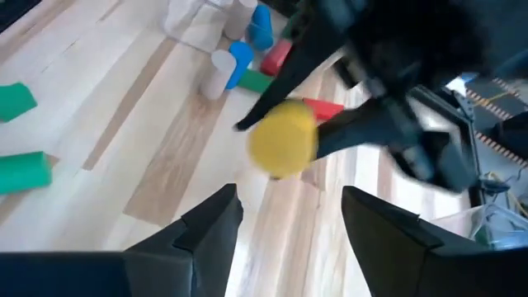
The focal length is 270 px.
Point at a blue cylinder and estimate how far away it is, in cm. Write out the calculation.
Pixel: (241, 50)
Edges: (239, 80), (241, 41)
Span in pixels = √((241 - 239)² + (80 - 41)²) = 39 px
Actual span ≈ 4.7 cm
Depth = focal length · actual span / span in pixels = 270 · 4.7 / 39 = 32.5 cm
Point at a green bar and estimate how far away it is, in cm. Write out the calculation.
Pixel: (25, 168)
Edges: (22, 155), (26, 189)
Span in pixels = √((26 - 22)² + (189 - 155)²) = 34 px
Actual span ≈ 2.8 cm
Depth = focal length · actual span / span in pixels = 270 · 2.8 / 34 = 22.2 cm
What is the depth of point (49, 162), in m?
0.245
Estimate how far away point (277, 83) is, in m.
0.153
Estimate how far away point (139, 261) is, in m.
0.039
